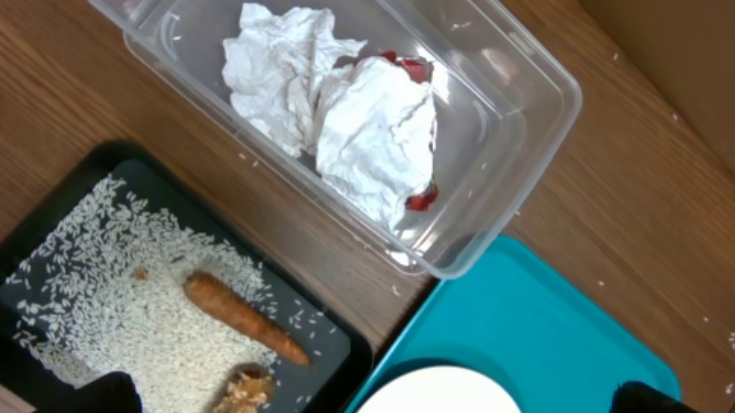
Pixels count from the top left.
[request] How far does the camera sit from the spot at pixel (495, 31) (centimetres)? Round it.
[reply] roughly 38 cm
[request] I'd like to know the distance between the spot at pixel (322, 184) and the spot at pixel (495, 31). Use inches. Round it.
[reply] roughly 7 in
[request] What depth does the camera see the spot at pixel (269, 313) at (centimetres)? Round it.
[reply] roughly 42 cm
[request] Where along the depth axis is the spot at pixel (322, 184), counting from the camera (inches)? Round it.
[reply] roughly 14 in
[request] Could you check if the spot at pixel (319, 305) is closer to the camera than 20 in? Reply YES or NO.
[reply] YES
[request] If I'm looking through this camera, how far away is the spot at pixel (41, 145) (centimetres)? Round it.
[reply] roughly 38 cm
